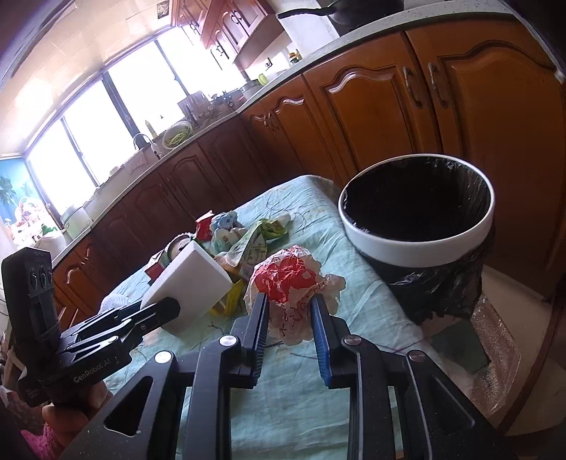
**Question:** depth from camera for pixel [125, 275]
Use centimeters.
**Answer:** 135.2

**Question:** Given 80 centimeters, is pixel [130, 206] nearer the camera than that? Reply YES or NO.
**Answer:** NO.

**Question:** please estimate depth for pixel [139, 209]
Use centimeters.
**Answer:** 128.1

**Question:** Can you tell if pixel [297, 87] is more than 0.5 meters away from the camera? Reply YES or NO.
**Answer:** YES.

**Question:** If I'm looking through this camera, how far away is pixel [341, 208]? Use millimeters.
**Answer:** 249

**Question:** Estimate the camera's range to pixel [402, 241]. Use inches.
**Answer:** 6.6

